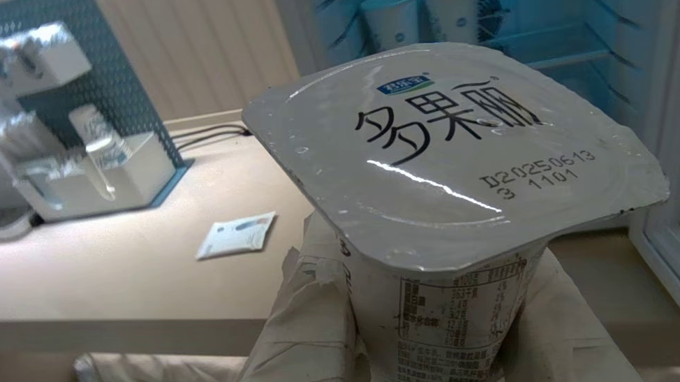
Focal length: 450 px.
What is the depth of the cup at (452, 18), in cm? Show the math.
Real span ≈ 6.0 cm
Opposite edges: (429, 18), (477, 18)
Span in pixels = 477 - 429 = 48 px
Depth = focal length * real span / span in pixels = 450 * 6.0 / 48 = 56.2 cm
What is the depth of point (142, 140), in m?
0.960
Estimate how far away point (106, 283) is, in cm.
77.0
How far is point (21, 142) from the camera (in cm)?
96.0
